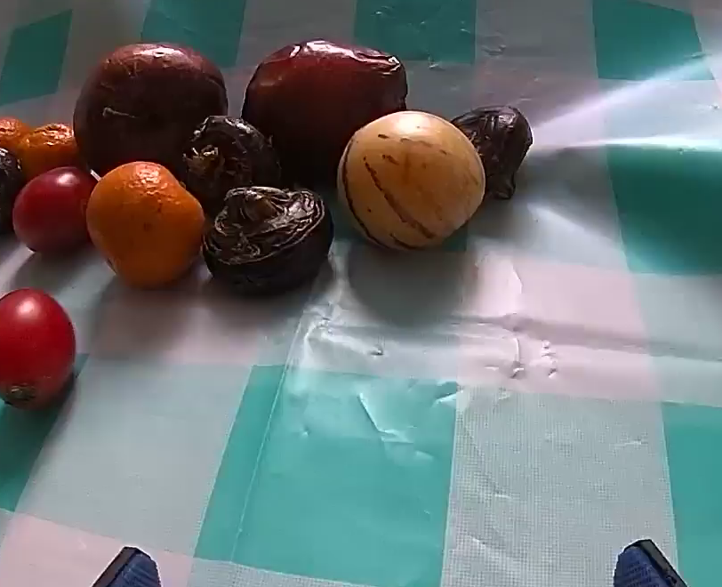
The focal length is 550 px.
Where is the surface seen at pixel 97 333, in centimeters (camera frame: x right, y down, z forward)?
(-8.6, 1.0, 16.5)

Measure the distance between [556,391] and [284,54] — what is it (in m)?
0.151

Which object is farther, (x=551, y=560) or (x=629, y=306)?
(x=629, y=306)

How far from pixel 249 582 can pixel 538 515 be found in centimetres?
6.8

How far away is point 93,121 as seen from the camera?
0.197 meters

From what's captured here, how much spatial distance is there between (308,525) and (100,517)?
5.4 cm

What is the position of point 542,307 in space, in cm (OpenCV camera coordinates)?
(5.5, 0.3, 16.1)

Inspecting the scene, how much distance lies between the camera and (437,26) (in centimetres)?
23.7

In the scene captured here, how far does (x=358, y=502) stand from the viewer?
11.9 cm

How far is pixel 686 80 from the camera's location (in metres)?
0.203

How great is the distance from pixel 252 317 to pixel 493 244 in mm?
84

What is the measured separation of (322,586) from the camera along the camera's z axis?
0.343 ft

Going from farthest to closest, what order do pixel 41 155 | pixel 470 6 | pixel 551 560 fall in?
1. pixel 470 6
2. pixel 41 155
3. pixel 551 560

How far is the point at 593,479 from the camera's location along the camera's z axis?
11.8 cm

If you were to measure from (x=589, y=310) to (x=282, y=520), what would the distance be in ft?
0.359

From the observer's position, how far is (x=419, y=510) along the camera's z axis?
4.58 inches

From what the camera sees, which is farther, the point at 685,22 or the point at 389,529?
the point at 685,22

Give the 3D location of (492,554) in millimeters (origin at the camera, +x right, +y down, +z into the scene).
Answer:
(29, 56, 107)

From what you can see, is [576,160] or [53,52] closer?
[576,160]

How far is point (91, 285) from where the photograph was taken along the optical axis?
7.25 inches

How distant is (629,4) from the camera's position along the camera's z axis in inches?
8.88

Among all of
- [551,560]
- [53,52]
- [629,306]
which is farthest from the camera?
[53,52]

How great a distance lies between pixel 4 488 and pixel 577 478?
6.12 inches
